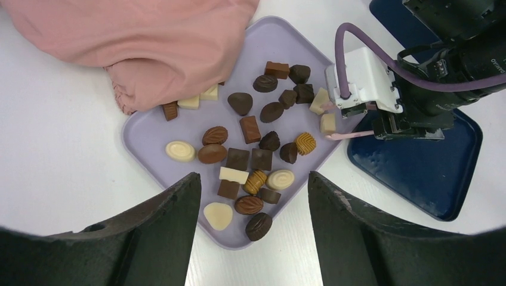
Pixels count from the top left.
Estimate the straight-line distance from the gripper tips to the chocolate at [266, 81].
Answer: ~24 centimeters
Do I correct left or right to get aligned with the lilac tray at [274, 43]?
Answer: Right
